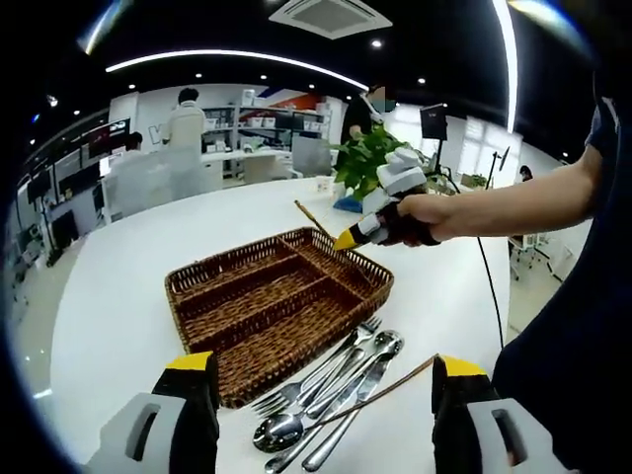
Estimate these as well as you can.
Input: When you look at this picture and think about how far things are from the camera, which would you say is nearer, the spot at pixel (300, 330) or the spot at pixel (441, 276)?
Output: The spot at pixel (300, 330).
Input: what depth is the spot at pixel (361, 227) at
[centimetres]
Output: Approximately 30.3 cm.
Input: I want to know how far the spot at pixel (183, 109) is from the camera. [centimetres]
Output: Approximately 118.5 cm.
